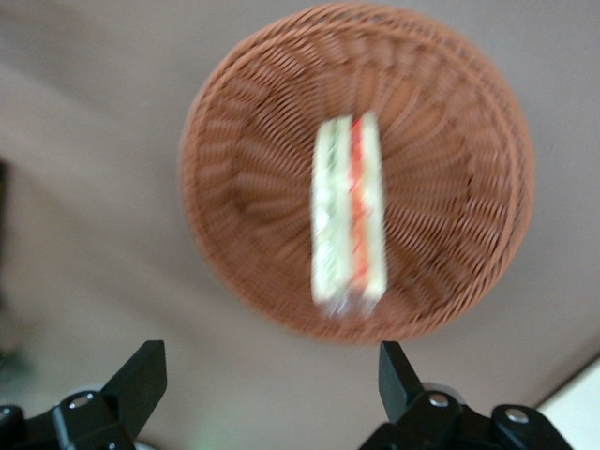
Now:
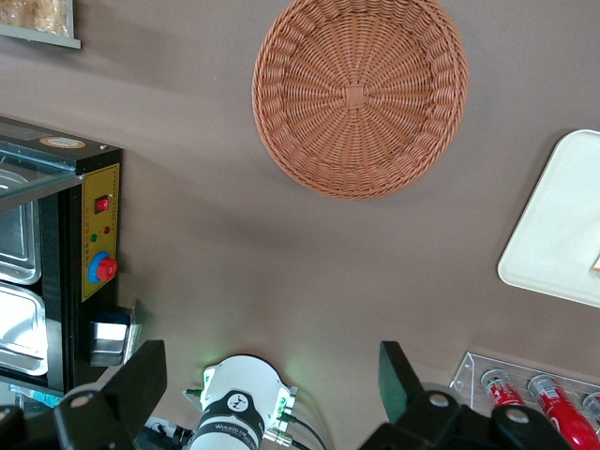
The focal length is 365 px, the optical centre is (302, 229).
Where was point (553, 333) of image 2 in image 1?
out of view
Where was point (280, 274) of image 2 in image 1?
[198, 374]
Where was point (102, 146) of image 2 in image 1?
out of view
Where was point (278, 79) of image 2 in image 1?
[232, 135]
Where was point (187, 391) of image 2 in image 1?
out of view
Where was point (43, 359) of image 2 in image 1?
out of view
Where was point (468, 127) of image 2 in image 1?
[502, 278]
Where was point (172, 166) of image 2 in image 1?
[73, 204]
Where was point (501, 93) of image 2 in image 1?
[568, 246]
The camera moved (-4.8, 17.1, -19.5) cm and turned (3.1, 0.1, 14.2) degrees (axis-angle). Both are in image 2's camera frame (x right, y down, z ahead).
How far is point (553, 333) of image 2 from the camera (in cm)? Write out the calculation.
Match in image 1: out of view, so can't triangulate
Estimated depth: about 65.4 cm
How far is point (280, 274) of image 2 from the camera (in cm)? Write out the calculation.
Match in image 1: (198, 374)
Lens distortion: small
With the camera's turn undone = (198, 374) rotated by (-3.1, -0.1, -14.2) degrees = (237, 419)
Parallax in y = 419 - 274 = 145 px
Pixels from centre = 419 - 229 = 190 px
Depth = (focal length * move down - pixels from centre * move ahead) / parallax = (365 * 17.1 - 190 * (-19.5)) / 145 = (6241.5 - (-3705)) / 145 = 9946.5 / 145 = 68.6 cm
